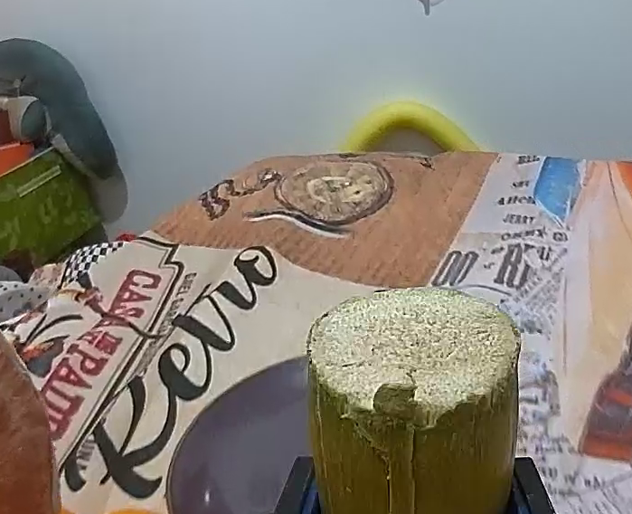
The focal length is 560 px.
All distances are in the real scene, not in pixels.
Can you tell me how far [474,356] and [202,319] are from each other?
39.1 cm

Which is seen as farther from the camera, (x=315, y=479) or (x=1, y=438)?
(x=1, y=438)

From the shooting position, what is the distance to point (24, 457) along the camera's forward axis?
16.5 centimetres

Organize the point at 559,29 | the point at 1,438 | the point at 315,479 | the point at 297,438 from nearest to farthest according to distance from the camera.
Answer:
the point at 315,479
the point at 1,438
the point at 297,438
the point at 559,29

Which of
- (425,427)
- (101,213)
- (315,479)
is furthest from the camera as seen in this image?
(101,213)

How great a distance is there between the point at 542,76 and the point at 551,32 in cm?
11.3

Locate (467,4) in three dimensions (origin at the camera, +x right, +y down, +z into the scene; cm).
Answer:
(32.9, -60.4, 118.7)

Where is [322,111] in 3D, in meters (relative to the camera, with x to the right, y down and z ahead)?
(0.008, -0.375, 1.417)

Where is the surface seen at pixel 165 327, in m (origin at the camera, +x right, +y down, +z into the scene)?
(-0.135, 0.059, 0.484)

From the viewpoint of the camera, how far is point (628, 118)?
3.840ft

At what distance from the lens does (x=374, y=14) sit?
126.7 cm

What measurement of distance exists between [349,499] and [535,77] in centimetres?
131.9

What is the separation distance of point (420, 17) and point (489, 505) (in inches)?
52.04

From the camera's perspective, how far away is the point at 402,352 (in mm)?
86

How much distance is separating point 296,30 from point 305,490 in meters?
1.39

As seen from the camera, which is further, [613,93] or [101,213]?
[101,213]

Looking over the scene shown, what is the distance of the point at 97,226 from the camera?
177.8cm

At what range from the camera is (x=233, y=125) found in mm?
1508

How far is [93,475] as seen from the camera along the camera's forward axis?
0.34 m

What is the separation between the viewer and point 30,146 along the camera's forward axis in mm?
1497

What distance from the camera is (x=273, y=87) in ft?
4.68

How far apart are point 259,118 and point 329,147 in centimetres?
21.0

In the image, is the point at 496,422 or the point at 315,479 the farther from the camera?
the point at 315,479
